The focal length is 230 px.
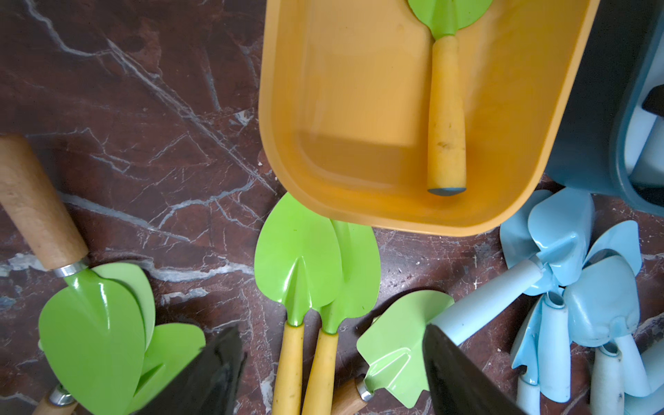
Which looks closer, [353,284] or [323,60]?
[323,60]

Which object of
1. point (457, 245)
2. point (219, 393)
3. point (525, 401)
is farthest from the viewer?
point (525, 401)

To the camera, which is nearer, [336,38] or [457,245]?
[336,38]

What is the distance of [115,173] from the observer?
0.167 metres

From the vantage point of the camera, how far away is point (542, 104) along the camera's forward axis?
13.6 centimetres

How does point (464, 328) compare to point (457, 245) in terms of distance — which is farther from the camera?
point (457, 245)

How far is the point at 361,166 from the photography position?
0.605 ft

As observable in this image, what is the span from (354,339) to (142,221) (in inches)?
8.01

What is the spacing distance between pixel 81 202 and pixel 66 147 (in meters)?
0.037

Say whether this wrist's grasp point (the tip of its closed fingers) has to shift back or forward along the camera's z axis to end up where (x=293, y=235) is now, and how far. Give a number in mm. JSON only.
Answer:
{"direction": "forward", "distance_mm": 88}

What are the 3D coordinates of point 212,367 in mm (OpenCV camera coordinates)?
(-38, 49, 75)

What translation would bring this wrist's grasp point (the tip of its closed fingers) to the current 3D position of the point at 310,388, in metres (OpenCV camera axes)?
(-0.018, 0.095, 0.102)

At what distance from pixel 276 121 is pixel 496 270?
24.0 centimetres

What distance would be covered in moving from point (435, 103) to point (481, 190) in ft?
0.213

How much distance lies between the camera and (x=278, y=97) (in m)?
0.117

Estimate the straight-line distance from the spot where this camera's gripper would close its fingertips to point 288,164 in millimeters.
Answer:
80

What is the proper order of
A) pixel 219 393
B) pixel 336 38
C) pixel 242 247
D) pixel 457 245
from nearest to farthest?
pixel 219 393
pixel 336 38
pixel 242 247
pixel 457 245

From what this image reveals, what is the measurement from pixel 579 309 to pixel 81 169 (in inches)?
17.48

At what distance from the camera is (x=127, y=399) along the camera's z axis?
7.08 inches

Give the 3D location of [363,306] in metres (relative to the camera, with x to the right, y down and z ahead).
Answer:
(0.028, 0.080, 0.198)

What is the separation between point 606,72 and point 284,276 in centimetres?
26.1

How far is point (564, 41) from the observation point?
129mm

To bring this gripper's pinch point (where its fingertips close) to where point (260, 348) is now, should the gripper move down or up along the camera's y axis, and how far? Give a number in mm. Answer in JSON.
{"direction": "down", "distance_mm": 70}

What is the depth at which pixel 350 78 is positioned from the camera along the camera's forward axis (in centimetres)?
17.2

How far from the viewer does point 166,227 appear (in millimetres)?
179

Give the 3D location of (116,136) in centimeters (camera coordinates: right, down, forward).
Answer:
(-15.0, -4.6, 16.2)

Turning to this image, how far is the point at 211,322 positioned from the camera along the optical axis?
0.655 feet
